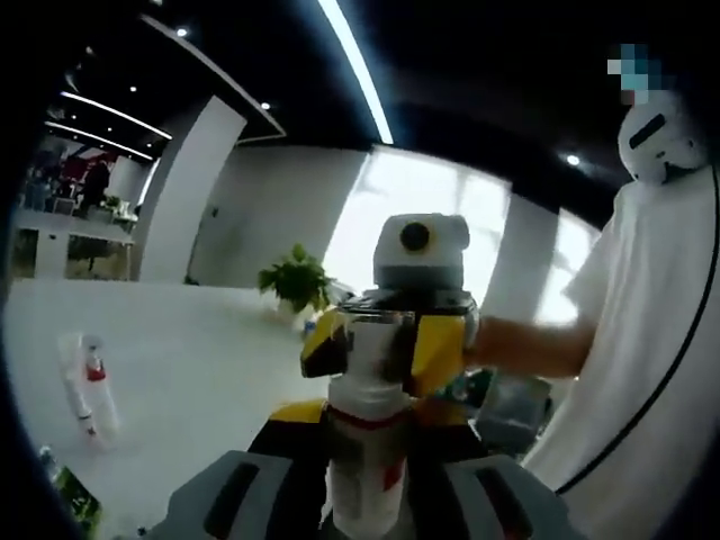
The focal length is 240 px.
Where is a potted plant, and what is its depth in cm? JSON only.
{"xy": [298, 280], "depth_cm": 106.9}
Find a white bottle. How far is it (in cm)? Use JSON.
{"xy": [368, 405], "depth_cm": 8.1}
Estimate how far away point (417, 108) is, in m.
1.78
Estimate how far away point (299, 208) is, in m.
2.59
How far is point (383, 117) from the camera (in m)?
1.70
